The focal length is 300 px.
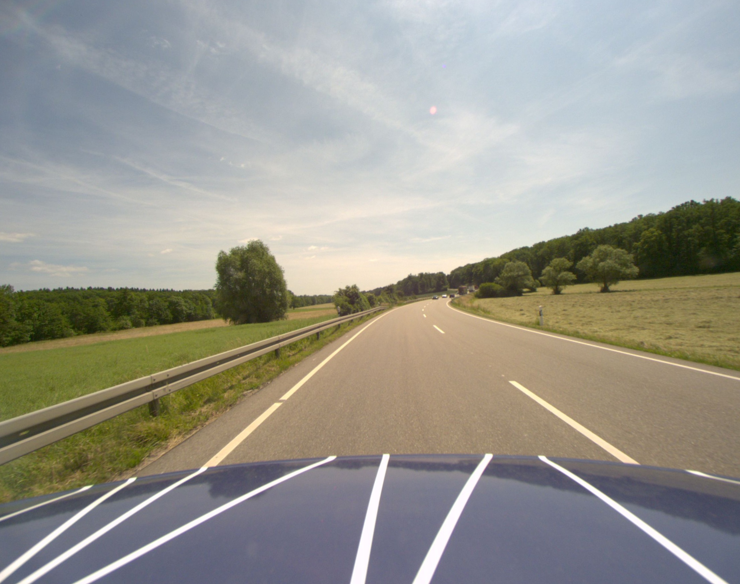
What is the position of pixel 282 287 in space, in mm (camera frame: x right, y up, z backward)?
(-16312, 847, -57736)

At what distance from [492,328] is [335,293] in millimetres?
30426

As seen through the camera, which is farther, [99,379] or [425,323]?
[425,323]

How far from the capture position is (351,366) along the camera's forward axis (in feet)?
24.9

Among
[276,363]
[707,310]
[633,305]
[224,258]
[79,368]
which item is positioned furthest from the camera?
[224,258]

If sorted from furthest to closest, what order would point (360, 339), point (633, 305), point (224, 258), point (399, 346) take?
1. point (224, 258)
2. point (633, 305)
3. point (360, 339)
4. point (399, 346)

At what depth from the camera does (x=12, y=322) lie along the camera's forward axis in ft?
257

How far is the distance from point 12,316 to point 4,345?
742 cm

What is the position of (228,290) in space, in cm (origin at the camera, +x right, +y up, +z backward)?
(-2385, 20, -5298)

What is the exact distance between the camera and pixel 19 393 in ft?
38.4

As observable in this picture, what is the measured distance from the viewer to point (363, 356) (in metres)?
8.86

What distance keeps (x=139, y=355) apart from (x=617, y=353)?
24.6m

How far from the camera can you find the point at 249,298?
56.2 m

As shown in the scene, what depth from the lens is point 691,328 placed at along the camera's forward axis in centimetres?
1728

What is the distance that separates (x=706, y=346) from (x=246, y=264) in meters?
56.9

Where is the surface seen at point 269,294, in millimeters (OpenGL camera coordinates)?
(-17719, -504, -54866)

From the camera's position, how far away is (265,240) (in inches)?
2289

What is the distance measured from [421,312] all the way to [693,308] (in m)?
25.9

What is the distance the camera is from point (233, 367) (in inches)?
222

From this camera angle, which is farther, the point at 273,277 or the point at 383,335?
the point at 273,277

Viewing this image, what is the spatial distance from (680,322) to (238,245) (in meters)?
60.9

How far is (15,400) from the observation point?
33.5ft

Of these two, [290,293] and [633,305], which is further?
[290,293]
